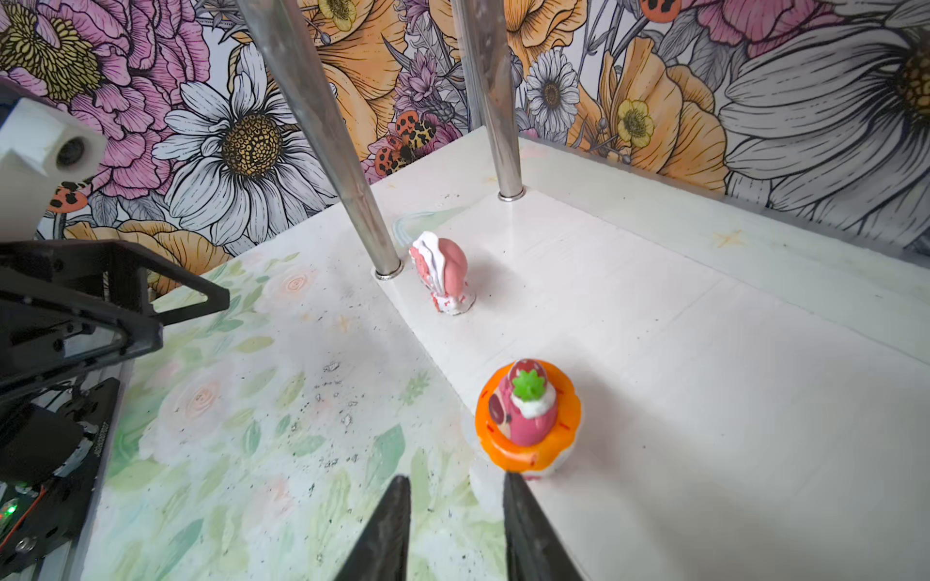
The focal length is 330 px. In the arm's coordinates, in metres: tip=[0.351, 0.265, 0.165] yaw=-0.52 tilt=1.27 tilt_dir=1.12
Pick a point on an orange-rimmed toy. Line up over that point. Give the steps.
Orange-rimmed toy: at (537, 458)
Spot straight below the gripper: (496, 559)
Offset right in the image ≈ 0.027 m
Offset up in the image ≈ 0.028 m
Image right, in the arm's axes = (cos(yaw), sin(yaw)) = (cos(-0.52), sin(-0.52)) = (0.868, -0.497)
Image up, in the arm's axes = (-sin(yaw), cos(yaw)) = (0.497, 0.868)
Move = offset right × image right + offset up × image up = 0.027 × (0.868, -0.497) + 0.028 × (0.497, 0.868) = (0.037, 0.011) m
Target = tip + move = (0.351, 0.265) + (0.037, 0.011) = (0.388, 0.276) m
Distance to move = √(0.037² + 0.011²) = 0.039 m
Lined up before moving (within 0.02 m)? 0.039 ≥ 0.02, so no
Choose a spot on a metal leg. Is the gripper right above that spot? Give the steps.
Metal leg: at (276, 22)
Spot straight below the gripper: (496, 559)
Offset right in the image ≈ -0.083 m
Offset up in the image ≈ 0.222 m
Image right, in the arm's axes = (cos(yaw), sin(yaw)) = (cos(-0.52), sin(-0.52)) = (0.868, -0.497)
Image up, in the arm's axes = (-sin(yaw), cos(yaw)) = (0.497, 0.868)
Move = offset right × image right + offset up × image up = -0.083 × (0.868, -0.497) + 0.222 × (0.497, 0.868) = (0.038, 0.234) m
Target = tip + move = (0.351, 0.265) + (0.038, 0.234) = (0.389, 0.499) m
Distance to move = √(0.038² + 0.234²) = 0.237 m
Lined up (within 0.02 m)? 0.237 ≥ 0.02, so no
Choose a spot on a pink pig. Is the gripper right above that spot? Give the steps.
Pink pig: at (441, 261)
Spot straight below the gripper: (496, 559)
Offset right in the image ≈ -0.016 m
Offset up in the image ≈ 0.152 m
Image right, in the arm's axes = (cos(yaw), sin(yaw)) = (cos(-0.52), sin(-0.52)) = (0.868, -0.497)
Image up, in the arm's axes = (-sin(yaw), cos(yaw)) = (0.497, 0.868)
Move = offset right × image right + offset up × image up = -0.016 × (0.868, -0.497) + 0.152 × (0.497, 0.868) = (0.062, 0.140) m
Target = tip + move = (0.351, 0.265) + (0.062, 0.140) = (0.413, 0.405) m
Distance to move = √(0.062² + 0.140²) = 0.153 m
Lined up (within 0.02 m)? 0.153 ≥ 0.02, so no
